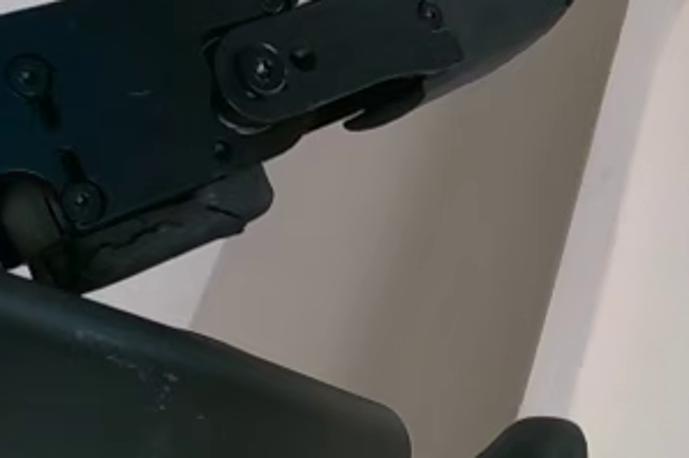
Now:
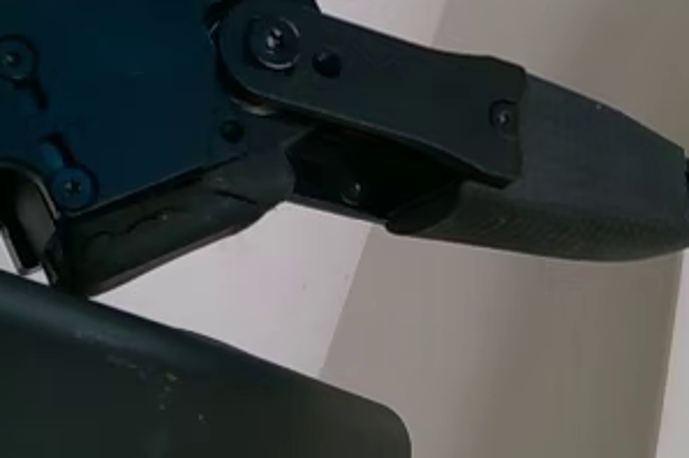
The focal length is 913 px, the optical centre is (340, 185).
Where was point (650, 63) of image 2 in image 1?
out of view
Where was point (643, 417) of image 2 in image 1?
[543, 274]
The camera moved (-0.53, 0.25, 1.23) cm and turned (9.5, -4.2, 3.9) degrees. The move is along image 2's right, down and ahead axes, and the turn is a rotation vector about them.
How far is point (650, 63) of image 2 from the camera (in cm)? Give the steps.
Match in image 1: out of view, so can't triangulate
Depth ≈ 94.1 cm
